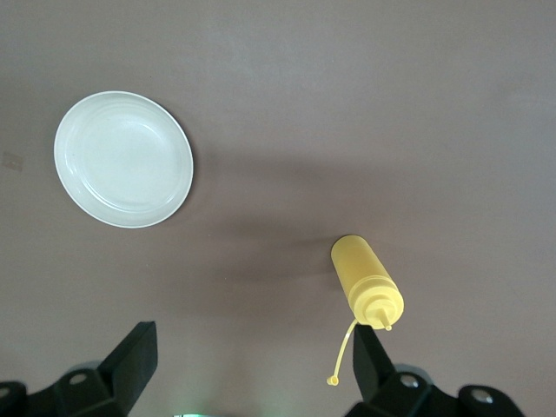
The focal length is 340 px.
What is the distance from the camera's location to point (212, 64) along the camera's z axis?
0.471 m

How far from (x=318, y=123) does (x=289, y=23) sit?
14.2 centimetres

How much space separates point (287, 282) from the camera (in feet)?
1.884

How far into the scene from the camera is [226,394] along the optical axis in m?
0.643

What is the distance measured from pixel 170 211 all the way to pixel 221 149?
0.121m

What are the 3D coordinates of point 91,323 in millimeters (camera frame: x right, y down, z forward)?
(-333, 201, 588)

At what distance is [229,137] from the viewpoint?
0.501 m

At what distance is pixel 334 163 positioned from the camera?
1.692ft

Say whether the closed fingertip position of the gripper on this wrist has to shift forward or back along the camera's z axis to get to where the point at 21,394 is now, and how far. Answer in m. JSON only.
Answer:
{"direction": "back", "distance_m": 0.060}

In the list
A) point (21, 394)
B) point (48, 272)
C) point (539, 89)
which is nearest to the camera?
point (21, 394)

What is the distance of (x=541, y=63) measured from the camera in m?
0.480

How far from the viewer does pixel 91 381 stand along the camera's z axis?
10.6cm

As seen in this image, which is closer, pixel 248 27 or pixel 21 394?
pixel 21 394

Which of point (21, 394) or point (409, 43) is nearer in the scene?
point (21, 394)

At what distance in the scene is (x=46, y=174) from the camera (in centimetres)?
50.9

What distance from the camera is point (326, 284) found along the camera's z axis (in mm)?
577

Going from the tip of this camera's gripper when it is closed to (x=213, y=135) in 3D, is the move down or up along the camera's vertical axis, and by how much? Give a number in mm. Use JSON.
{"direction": "up", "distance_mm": 170}

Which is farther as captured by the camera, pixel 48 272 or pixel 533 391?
pixel 533 391

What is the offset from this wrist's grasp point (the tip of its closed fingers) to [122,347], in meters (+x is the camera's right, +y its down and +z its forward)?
(-0.049, -0.008, -0.039)

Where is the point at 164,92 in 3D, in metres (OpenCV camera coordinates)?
(-0.166, -0.168, 0.480)

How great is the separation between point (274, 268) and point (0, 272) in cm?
45.6

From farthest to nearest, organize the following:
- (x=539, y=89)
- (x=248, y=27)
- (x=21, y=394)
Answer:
(x=539, y=89) > (x=248, y=27) > (x=21, y=394)

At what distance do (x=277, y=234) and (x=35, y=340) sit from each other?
1.569ft

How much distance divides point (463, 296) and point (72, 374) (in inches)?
24.82

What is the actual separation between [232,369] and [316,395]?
17.4 centimetres

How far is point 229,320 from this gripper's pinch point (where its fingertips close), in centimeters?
45.7

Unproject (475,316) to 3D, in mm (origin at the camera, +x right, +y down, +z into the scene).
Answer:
(355, 194, 605)
